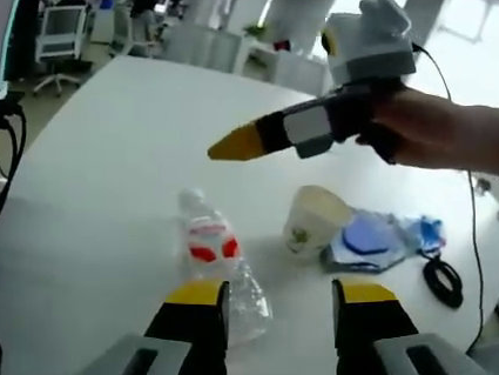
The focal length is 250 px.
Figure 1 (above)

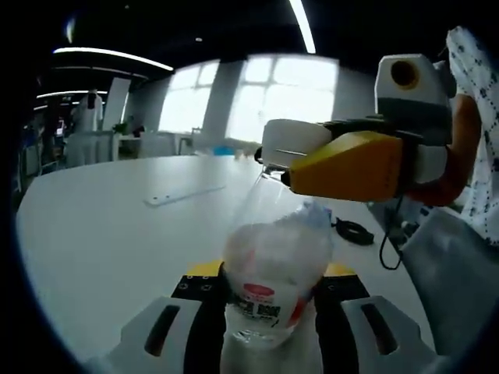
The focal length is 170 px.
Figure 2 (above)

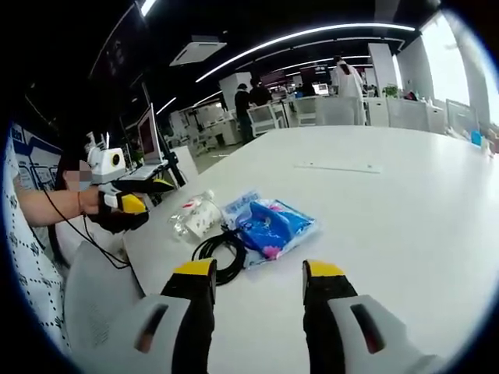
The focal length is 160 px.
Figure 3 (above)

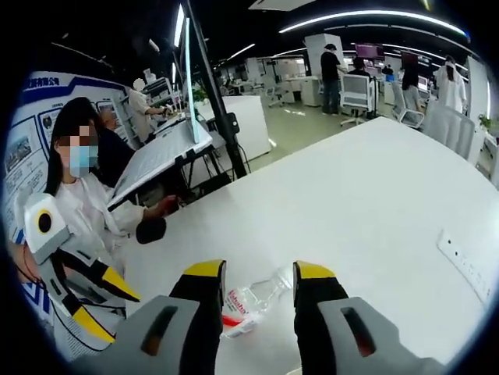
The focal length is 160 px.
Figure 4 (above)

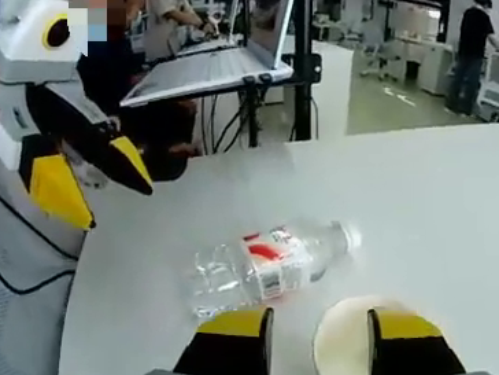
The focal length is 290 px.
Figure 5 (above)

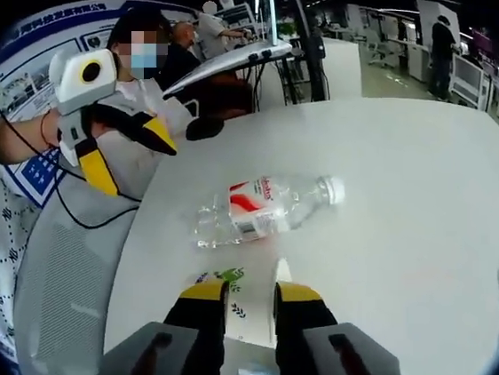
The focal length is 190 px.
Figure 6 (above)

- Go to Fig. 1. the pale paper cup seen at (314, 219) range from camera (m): 0.26
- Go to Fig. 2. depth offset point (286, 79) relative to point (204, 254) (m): 2.05
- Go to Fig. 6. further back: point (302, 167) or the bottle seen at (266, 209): point (302, 167)
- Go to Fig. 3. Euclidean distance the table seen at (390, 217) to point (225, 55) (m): 5.27
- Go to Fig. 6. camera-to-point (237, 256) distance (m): 0.20
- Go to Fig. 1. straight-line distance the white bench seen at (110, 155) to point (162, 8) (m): 3.17
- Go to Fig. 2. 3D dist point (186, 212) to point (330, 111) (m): 2.52
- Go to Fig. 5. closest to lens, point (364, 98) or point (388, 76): point (364, 98)
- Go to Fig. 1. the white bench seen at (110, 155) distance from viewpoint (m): 0.35
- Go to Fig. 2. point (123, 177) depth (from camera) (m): 0.41
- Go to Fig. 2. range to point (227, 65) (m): 2.53
